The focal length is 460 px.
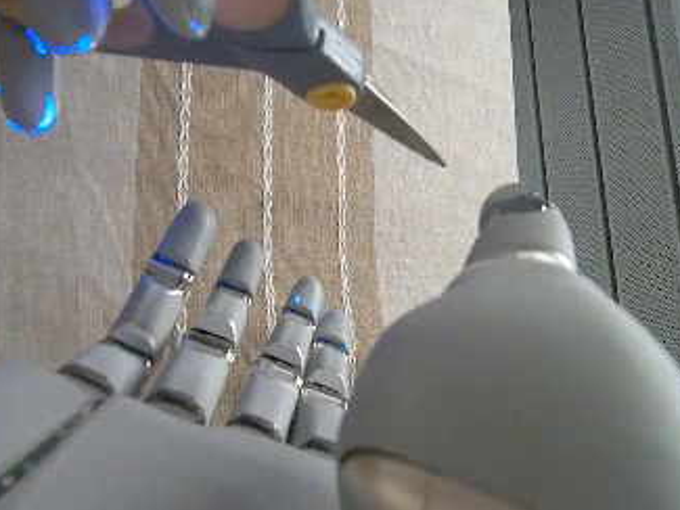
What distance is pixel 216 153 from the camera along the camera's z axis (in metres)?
0.60

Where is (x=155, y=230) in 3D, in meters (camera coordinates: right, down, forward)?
(-0.219, -0.025, 0.548)

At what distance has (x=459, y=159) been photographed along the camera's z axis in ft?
2.56

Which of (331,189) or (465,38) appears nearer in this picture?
(331,189)

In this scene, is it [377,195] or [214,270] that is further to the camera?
[377,195]

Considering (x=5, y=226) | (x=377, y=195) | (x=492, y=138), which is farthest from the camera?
(x=492, y=138)

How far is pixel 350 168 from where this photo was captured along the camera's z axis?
685 mm

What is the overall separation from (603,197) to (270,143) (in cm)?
119.8

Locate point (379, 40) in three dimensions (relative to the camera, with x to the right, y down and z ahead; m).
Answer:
(0.059, -0.300, 0.767)

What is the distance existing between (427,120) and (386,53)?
11.4cm

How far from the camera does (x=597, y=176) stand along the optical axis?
1491 mm

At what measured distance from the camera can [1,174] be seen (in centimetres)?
49.8

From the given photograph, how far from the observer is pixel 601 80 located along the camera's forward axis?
1.55 meters

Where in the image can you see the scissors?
(264, 30)

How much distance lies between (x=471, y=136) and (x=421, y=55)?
14.5cm

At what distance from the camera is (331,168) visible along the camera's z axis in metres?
0.67

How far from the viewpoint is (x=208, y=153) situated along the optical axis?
60.0 centimetres

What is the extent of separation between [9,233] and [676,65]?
5.167ft
